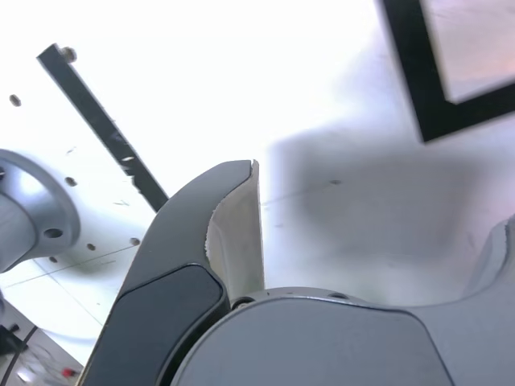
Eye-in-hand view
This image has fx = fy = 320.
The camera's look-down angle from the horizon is 56°.
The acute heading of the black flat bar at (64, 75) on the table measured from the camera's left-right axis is 60°.
